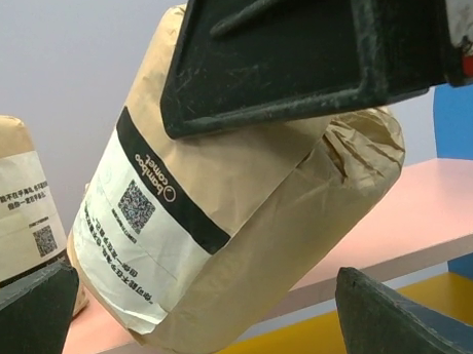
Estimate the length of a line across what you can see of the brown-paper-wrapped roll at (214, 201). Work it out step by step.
Actual size ≈ 8.3 cm
Opposite edges: (107, 148), (323, 255)
Size in the image = √((323 - 107)² + (255 - 148)²) = 241 px
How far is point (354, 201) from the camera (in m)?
0.127
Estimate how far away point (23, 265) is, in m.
0.226
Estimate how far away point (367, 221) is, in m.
0.313
